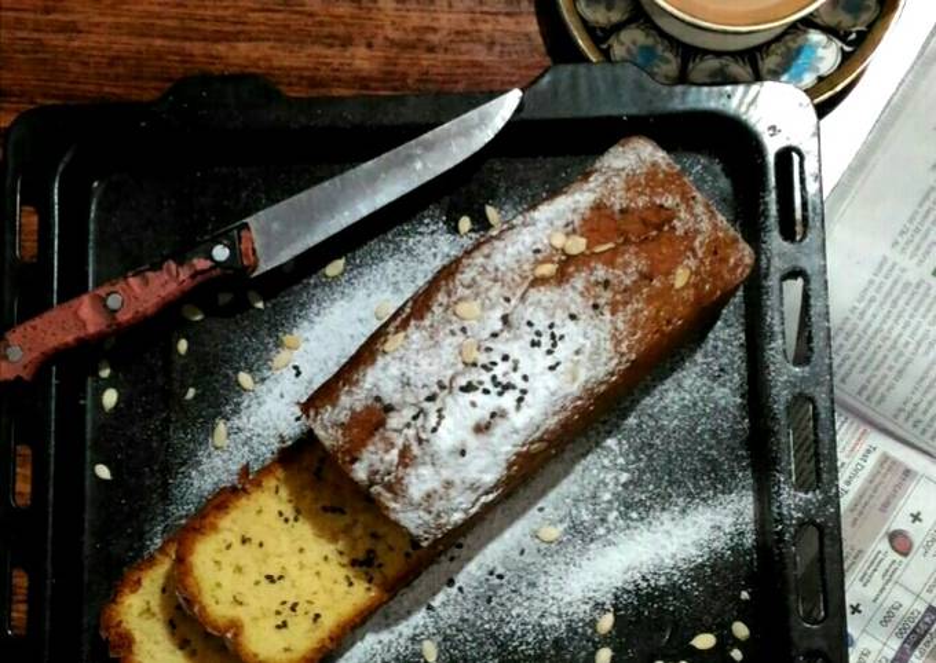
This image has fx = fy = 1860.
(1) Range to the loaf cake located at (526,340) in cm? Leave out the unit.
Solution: 74.6
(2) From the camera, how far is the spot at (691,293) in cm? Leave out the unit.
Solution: 75.3
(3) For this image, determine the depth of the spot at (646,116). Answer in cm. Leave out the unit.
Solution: 78.4
